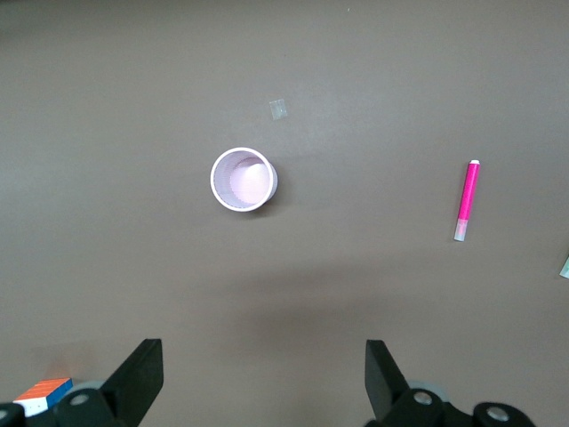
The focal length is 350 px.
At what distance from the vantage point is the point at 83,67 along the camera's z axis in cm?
57.5

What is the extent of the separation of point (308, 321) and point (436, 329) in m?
0.217

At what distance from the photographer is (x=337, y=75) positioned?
55.1 centimetres

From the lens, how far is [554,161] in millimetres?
544

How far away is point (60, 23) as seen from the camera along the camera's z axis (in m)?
0.571

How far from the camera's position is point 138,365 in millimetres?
126

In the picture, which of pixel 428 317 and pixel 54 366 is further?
pixel 54 366

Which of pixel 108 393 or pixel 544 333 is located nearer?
pixel 108 393

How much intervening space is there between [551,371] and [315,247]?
448mm

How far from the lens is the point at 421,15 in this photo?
535mm

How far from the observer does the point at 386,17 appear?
0.538 m

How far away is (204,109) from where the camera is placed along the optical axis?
22.42 inches

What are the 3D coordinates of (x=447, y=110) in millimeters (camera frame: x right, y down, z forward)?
(256, -170, 546)

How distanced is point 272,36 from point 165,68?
184mm

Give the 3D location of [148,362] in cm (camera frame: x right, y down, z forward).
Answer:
(-5.5, 5.7, 13.5)

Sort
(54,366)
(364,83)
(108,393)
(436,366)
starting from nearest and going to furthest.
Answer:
(108,393) < (364,83) < (436,366) < (54,366)

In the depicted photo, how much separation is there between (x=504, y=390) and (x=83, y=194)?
80.0 cm

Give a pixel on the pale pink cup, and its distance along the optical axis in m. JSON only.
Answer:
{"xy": [243, 181], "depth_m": 0.568}
